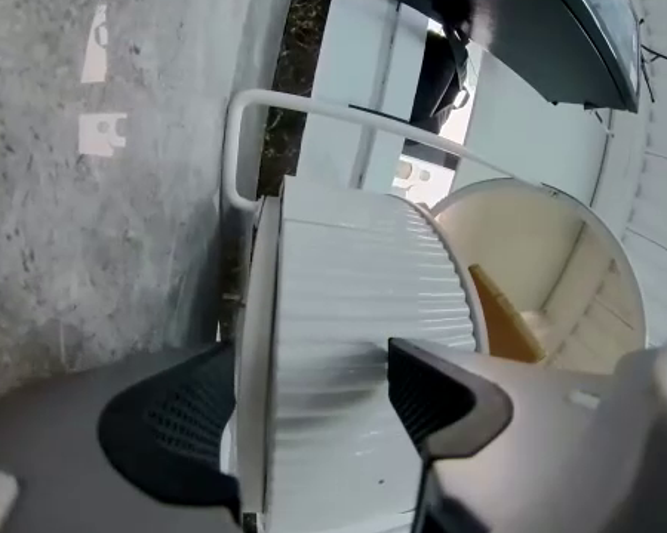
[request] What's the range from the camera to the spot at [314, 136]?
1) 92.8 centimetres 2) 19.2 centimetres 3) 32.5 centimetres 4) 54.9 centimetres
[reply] 4
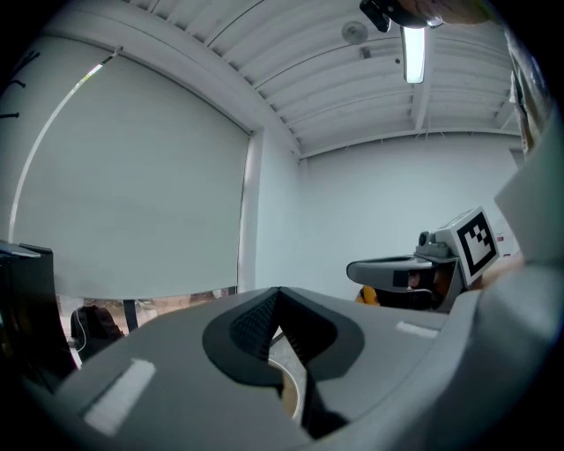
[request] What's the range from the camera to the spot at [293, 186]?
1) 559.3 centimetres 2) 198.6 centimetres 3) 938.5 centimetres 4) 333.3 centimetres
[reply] 2
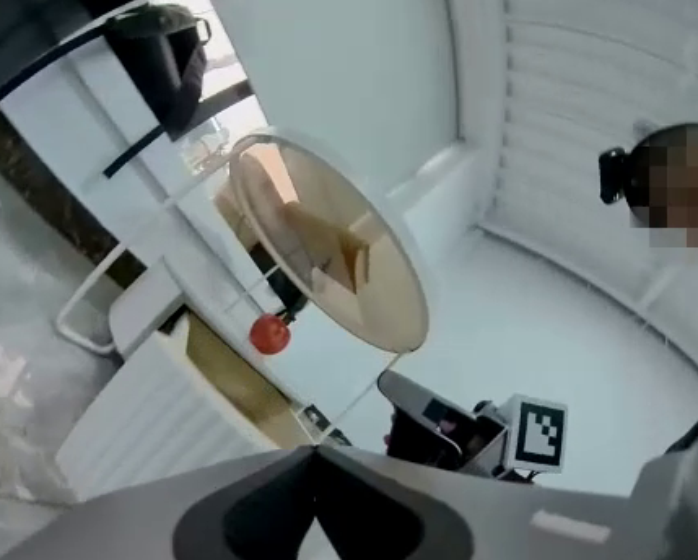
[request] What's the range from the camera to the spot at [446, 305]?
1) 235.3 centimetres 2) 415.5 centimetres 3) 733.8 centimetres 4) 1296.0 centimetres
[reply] 1
